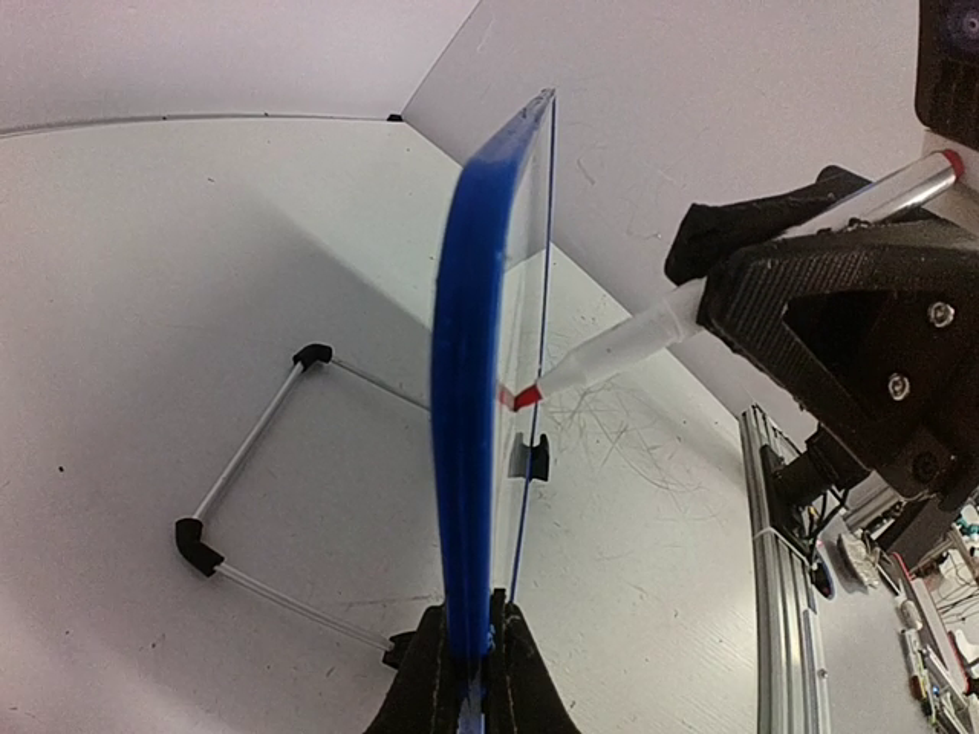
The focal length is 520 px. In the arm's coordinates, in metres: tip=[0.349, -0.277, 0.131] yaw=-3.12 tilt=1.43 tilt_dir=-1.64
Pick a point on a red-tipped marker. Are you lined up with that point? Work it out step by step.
Red-tipped marker: pixel (612, 352)
Where the gripper would land, going straight down: (294, 726)
Gap right in the image ≈ 0.001 m
Gap up in the image ≈ 0.037 m
Image right, in the arm's axes = (cos(yaw), sin(yaw)) = (cos(-3.12), sin(-3.12)) = (-1.000, -0.022)
Image up, in the arm's axes = (-sin(yaw), cos(yaw)) = (0.022, -1.000)
Move = gap right × image right + gap up × image up = 0.001 × (-1.000, -0.022) + 0.037 × (0.022, -1.000) = (0.000, -0.037) m
Target = tip + move = (0.349, -0.277) + (0.000, -0.037) = (0.349, -0.314) m
Length of the move = √(0.000² + (-0.037)²) = 0.037 m
Lined up (within 0.02 m)? 0.037 ≥ 0.02, so no
